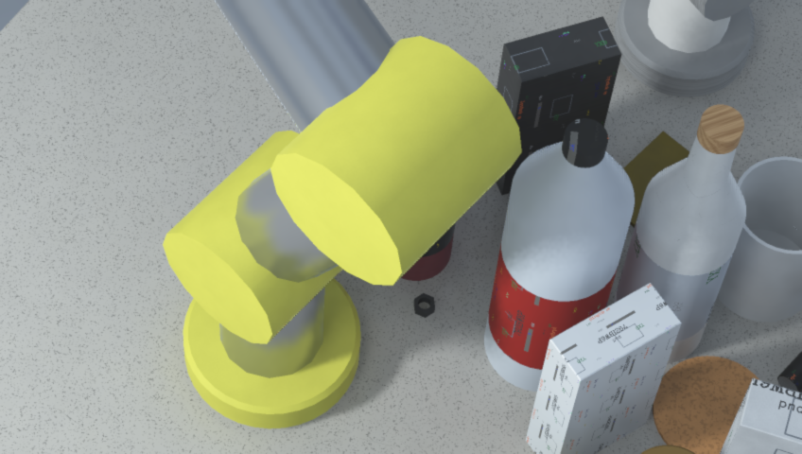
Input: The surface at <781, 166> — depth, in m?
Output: about 1.7 meters
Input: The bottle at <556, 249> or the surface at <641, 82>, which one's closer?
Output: the bottle at <556, 249>
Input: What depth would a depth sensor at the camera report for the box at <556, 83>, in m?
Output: about 1.7 meters
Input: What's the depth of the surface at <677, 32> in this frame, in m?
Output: about 1.8 meters
